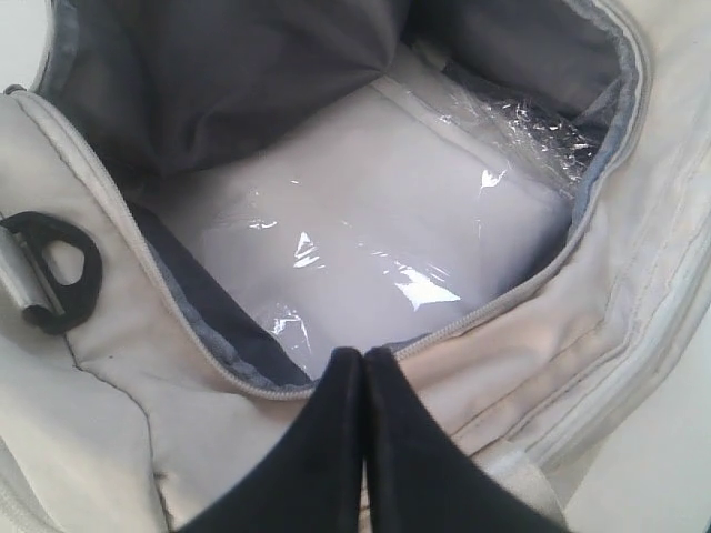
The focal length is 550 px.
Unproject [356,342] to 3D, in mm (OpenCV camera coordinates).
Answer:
(1, 56, 302)

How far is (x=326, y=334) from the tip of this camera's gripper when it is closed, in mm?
187

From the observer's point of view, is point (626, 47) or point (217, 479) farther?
point (626, 47)

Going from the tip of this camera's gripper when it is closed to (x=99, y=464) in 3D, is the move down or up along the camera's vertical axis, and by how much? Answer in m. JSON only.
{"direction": "down", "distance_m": 0.029}

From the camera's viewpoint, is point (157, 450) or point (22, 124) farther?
point (22, 124)

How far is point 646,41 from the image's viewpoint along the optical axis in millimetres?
316

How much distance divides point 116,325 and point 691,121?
295 mm

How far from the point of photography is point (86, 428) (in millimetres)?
158

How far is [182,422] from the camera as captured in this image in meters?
0.170

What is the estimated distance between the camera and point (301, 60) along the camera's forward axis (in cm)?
37.4

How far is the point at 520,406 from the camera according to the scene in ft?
0.648

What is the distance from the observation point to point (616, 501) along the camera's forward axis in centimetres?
30.3

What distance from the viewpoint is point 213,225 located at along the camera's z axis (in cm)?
34.5

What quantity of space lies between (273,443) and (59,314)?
8.8 cm

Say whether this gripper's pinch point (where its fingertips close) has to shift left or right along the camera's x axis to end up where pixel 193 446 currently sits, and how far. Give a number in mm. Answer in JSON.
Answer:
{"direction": "left", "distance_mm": 50}

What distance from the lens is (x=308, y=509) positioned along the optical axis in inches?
2.49

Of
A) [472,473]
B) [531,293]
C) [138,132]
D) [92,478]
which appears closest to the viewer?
[472,473]

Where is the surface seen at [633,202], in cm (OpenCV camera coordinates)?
(13.9, -1.9, 27.5)

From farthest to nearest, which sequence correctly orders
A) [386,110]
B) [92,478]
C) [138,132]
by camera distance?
1. [386,110]
2. [138,132]
3. [92,478]

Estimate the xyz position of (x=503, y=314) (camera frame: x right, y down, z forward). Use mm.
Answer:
(57, 28, 207)

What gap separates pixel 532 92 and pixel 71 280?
0.302 m

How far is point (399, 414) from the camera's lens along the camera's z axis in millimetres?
87

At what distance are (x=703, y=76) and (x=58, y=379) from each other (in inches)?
13.24

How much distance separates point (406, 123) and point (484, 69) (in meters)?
0.074

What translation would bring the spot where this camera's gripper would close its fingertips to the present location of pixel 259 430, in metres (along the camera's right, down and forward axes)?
(-0.033, 0.031, 0.065)

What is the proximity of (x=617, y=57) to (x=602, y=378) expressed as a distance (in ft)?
0.684

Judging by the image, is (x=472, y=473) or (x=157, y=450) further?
(x=157, y=450)
